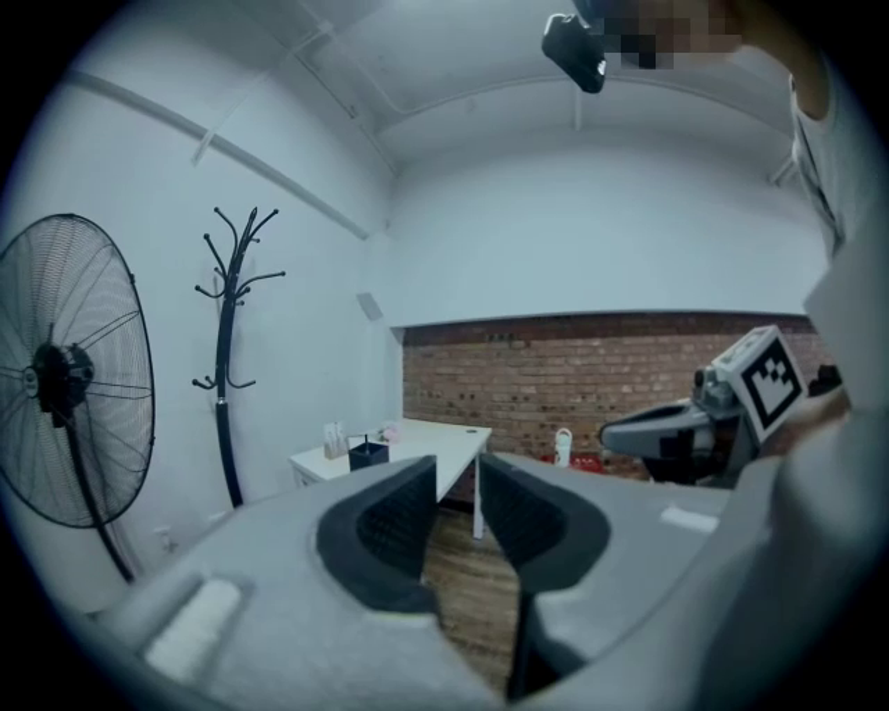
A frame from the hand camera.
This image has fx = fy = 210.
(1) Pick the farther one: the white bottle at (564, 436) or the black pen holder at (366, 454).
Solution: the white bottle
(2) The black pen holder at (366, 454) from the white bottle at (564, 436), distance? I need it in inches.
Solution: ~40 inches
